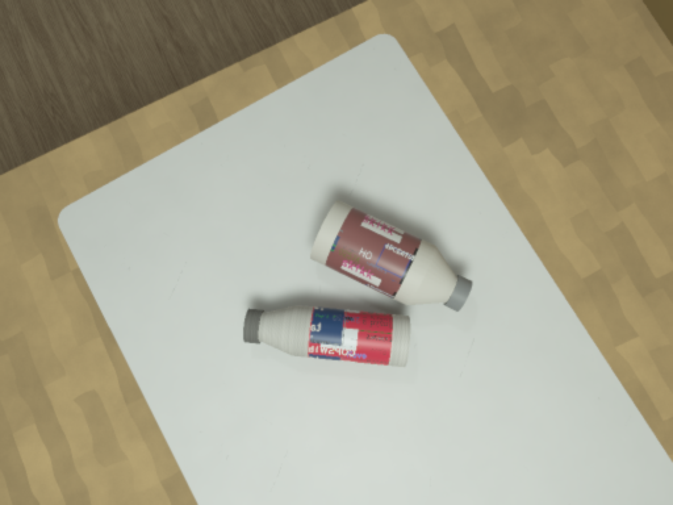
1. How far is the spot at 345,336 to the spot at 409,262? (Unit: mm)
82 millimeters
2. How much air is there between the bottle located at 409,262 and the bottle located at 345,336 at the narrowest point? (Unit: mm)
9 millimeters
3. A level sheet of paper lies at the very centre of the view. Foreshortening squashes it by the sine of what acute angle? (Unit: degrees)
81 degrees
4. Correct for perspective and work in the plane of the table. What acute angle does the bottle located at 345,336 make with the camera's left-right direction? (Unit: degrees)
6 degrees
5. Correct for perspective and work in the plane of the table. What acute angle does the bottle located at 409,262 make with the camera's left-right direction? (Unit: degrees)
26 degrees
